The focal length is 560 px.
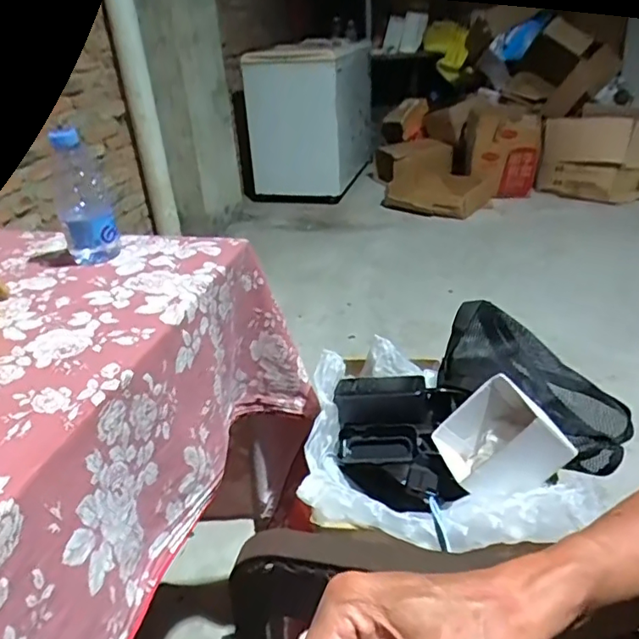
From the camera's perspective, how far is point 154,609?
3.708 feet

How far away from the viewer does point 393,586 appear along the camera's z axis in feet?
0.838

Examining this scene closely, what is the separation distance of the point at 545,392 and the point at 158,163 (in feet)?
7.688

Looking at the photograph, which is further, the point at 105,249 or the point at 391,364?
the point at 391,364

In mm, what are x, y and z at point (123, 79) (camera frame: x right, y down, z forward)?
(-877, -1074, 2502)

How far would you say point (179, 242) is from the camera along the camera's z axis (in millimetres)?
768

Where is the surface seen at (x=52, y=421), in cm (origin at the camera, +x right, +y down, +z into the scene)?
(-21.3, 8.1, 44.6)

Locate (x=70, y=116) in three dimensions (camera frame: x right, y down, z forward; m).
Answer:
(-0.964, -0.787, 2.169)

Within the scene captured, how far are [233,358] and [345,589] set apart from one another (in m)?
0.561

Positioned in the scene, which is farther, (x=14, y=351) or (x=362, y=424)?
(x=362, y=424)

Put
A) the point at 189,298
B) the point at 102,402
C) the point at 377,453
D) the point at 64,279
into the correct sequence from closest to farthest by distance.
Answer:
the point at 102,402, the point at 189,298, the point at 64,279, the point at 377,453

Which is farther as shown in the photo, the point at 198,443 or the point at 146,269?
the point at 146,269

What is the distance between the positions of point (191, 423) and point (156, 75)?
2.369 metres

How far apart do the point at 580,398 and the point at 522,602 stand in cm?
57.5

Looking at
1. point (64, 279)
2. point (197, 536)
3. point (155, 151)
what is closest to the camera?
point (64, 279)

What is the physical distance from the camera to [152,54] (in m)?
2.508

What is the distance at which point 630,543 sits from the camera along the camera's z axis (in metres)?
0.294

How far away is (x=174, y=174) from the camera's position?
9.122ft

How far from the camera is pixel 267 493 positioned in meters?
0.936

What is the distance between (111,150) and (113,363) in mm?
2169

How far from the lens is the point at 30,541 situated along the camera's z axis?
396 millimetres

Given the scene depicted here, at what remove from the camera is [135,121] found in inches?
100.44

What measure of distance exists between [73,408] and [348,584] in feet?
0.980
